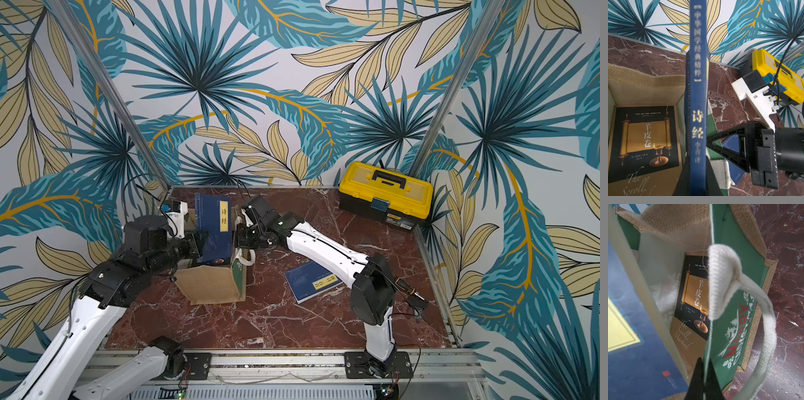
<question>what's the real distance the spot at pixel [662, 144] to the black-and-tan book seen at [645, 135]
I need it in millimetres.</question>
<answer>42 mm.</answer>
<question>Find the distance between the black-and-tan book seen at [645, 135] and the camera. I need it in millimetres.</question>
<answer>240 mm.</answer>
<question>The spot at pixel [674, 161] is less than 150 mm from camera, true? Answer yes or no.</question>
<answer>No.</answer>
